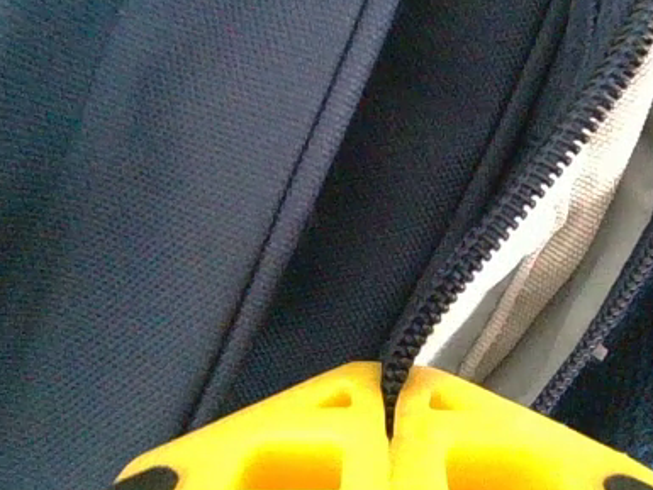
**which is deeper the spot at (528,66) or the spot at (553,428)**
The spot at (528,66).

**Determine whether the spot at (645,322) is positioned at a distance of less than 24 centimetres from the camera.**
Yes.

**How far does the spot at (90,373) lie from the point of view of this shot? No need to be exact. Don't use digits.**
Ten centimetres.

**Give me the range from the camera to the spot at (304,217). No need to be exact. Don't use digits.**
Nine centimetres.

